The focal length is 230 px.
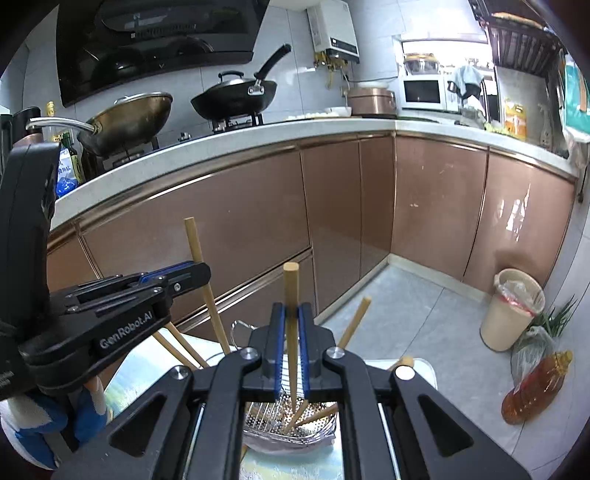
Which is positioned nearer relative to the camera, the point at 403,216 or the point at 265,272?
the point at 265,272

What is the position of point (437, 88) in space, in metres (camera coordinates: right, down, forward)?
(0.874, -0.963, 0.883)

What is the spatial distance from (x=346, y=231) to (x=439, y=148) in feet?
1.81

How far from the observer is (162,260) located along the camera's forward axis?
427 millimetres

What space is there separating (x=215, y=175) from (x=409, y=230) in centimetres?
96.8

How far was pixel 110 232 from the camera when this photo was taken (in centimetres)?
33.4

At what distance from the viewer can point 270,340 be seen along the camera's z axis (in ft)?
0.29

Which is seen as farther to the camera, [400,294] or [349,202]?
[400,294]

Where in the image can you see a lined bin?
[513,310]

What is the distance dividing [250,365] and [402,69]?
1.71 m

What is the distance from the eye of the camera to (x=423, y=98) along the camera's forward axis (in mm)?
1004

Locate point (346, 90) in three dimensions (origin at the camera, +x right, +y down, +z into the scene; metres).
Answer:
(0.388, -1.128, 1.292)

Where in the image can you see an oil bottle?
[535, 388]

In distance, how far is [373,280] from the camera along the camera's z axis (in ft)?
3.77

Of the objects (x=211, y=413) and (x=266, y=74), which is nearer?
(x=211, y=413)

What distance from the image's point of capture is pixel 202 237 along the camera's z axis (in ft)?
1.56

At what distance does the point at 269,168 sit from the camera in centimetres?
53.0

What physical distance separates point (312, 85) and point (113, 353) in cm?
151.1

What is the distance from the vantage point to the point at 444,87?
0.84 m
